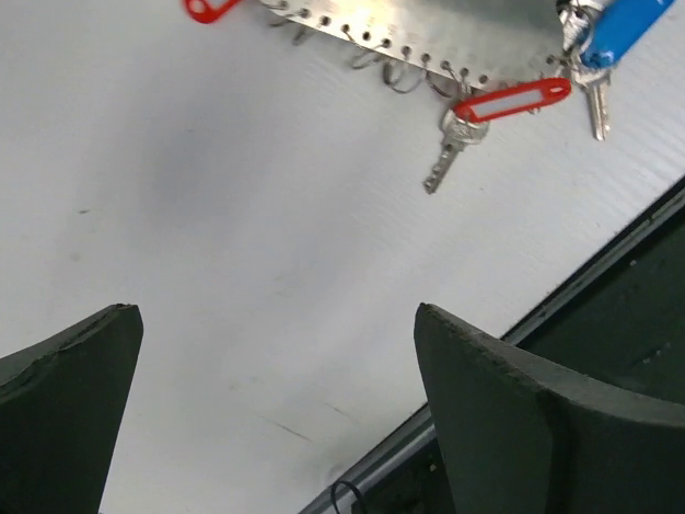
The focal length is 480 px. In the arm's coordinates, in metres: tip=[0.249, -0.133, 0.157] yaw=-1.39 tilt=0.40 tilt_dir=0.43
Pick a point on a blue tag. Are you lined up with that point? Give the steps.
Blue tag: pixel (626, 21)
Where the gripper would land: (303, 173)
Error right in the picture ≈ 0.147 m
Error up in the picture ≈ 0.080 m
Picture right, in the arm's axes = (cos(yaw), sin(yaw)) = (cos(-1.39), sin(-1.39)) = (0.180, -0.984)
Picture up, in the arm's axes = (-sin(yaw), cos(yaw)) = (0.984, 0.180)
Move = error right × picture right + error up × picture up = 0.147 × (0.180, -0.984) + 0.080 × (0.984, 0.180) = (0.105, -0.130) m
New position = tip + move = (0.249, -0.133) + (0.105, -0.130) = (0.354, -0.263) m
Distance to move = √(0.105² + (-0.130)²) = 0.167 m
Lined up (within 0.02 m)? 0.167 ≥ 0.02, so no
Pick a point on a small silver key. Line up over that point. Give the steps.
Small silver key: pixel (465, 133)
Where the gripper would land: (303, 173)
Error right in the picture ≈ 0.086 m
Error up in the picture ≈ 0.026 m
Picture right, in the arm's axes = (cos(yaw), sin(yaw)) = (cos(-1.39), sin(-1.39)) = (0.180, -0.984)
Picture up, in the arm's axes = (-sin(yaw), cos(yaw)) = (0.984, 0.180)
Move = error right × picture right + error up × picture up = 0.086 × (0.180, -0.984) + 0.026 × (0.984, 0.180) = (0.041, -0.080) m
New position = tip + move = (0.249, -0.133) + (0.041, -0.080) = (0.290, -0.213) m
Distance to move = √(0.041² + (-0.080)²) = 0.090 m
Already lined up (within 0.02 m)? 0.090 ≥ 0.02, so no
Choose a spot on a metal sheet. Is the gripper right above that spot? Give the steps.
Metal sheet: pixel (490, 36)
Where the gripper would land: (303, 173)
Error right in the picture ≈ 0.088 m
Error up in the picture ≈ 0.072 m
Picture right, in the arm's axes = (cos(yaw), sin(yaw)) = (cos(-1.39), sin(-1.39)) = (0.180, -0.984)
Picture up, in the arm's axes = (-sin(yaw), cos(yaw)) = (0.984, 0.180)
Move = error right × picture right + error up × picture up = 0.088 × (0.180, -0.984) + 0.072 × (0.984, 0.180) = (0.087, -0.074) m
New position = tip + move = (0.249, -0.133) + (0.087, -0.074) = (0.336, -0.207) m
Distance to move = √(0.087² + (-0.074)²) = 0.114 m
Lined up (within 0.02 m)? 0.114 ≥ 0.02, so no
